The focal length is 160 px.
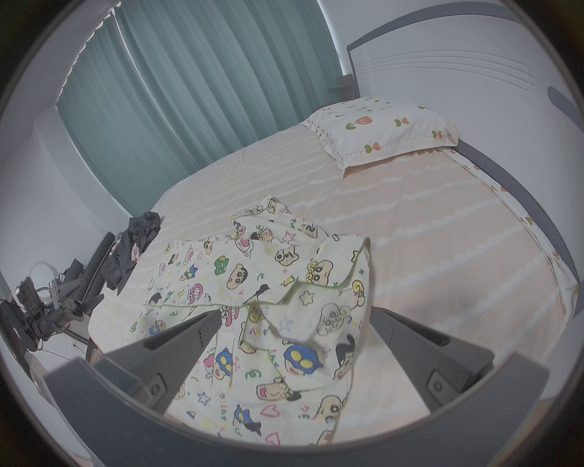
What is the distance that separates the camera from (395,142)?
0.342 metres

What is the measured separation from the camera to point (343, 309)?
0.591 feet

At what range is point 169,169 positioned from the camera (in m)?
1.451

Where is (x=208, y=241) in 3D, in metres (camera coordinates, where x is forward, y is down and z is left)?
(0.402, 0.022, 0.229)

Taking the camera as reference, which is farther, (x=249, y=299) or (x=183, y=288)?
(x=183, y=288)

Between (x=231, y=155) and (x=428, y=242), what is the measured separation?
1257mm

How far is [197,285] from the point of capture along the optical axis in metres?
0.312

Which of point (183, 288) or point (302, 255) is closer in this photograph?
point (302, 255)

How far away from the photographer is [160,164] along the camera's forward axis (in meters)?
1.392

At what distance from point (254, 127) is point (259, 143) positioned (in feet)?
1.571

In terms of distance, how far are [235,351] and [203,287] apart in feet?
0.519

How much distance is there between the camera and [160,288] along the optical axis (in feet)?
1.165

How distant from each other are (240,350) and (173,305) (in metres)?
0.223

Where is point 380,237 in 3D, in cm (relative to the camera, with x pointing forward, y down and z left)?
(24.2, 0.7, -14.9)

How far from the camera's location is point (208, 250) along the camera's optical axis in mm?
365

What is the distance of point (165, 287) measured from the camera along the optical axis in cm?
35.9

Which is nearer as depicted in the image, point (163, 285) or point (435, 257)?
point (435, 257)

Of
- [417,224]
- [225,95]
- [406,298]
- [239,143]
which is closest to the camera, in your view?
[406,298]

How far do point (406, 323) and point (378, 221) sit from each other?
237 mm

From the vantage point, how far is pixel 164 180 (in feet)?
5.062

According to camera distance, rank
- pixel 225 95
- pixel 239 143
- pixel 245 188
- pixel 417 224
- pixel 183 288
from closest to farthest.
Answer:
1. pixel 417 224
2. pixel 183 288
3. pixel 245 188
4. pixel 225 95
5. pixel 239 143

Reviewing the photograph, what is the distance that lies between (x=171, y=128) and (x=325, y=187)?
1.754 metres

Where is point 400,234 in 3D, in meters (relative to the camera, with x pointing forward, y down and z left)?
(0.231, 0.002, -0.182)
